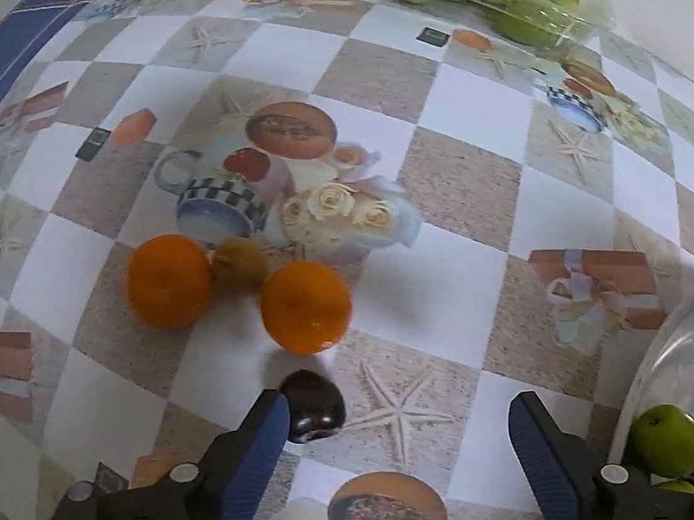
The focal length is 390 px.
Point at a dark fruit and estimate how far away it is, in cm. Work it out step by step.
Pixel: (314, 407)
Opposite edges: (305, 369), (320, 439)
Apparent size = √((320 - 305)² + (439 - 369)²) = 72 px
Real size ≈ 2.8 cm
Depth = focal length × real size / apparent size = 390 × 2.8 / 72 = 15.2 cm
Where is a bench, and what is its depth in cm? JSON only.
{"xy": [452, 201], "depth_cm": 19.6}
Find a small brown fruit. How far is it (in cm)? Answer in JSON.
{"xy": [238, 265], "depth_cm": 15.0}
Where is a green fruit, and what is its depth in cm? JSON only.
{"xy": [668, 441], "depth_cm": 14.4}
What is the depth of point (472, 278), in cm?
18.5
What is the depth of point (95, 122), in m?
0.18
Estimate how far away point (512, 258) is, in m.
0.19
